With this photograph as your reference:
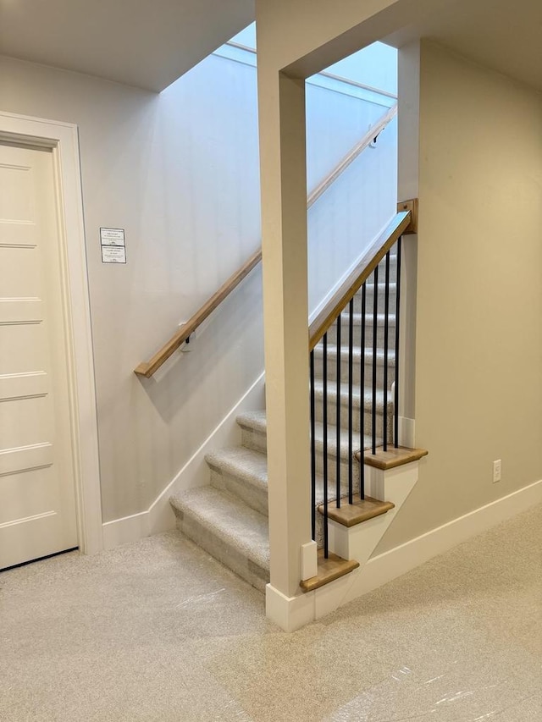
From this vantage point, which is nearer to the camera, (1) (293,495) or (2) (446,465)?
(1) (293,495)

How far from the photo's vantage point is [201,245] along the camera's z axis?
2740 mm

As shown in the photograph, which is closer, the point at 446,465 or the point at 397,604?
the point at 397,604

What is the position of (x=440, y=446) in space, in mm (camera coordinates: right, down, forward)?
(798, 402, 2387)

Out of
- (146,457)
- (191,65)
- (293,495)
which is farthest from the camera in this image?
(146,457)

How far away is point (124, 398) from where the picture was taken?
8.36ft

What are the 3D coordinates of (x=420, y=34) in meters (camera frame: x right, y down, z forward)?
(0.60, -1.32, 2.05)

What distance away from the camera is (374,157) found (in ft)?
12.1

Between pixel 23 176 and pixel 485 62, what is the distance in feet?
7.08

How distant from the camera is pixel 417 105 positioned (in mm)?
2139

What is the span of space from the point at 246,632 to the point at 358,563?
52 centimetres

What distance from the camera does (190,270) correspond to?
2707 millimetres

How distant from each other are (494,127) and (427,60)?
0.55 meters

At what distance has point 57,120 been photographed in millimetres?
2254

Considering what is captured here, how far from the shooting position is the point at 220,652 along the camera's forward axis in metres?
1.78

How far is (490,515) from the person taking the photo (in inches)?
105

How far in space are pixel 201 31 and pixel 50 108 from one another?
78 centimetres

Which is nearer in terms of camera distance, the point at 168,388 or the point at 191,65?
the point at 191,65

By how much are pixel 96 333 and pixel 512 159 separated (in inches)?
88.3

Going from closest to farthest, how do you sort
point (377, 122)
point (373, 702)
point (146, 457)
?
1. point (373, 702)
2. point (146, 457)
3. point (377, 122)

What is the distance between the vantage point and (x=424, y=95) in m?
2.14

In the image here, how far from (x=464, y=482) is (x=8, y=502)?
2.19 metres

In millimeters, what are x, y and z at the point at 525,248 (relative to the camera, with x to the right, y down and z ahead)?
(1348, -597, 2689)
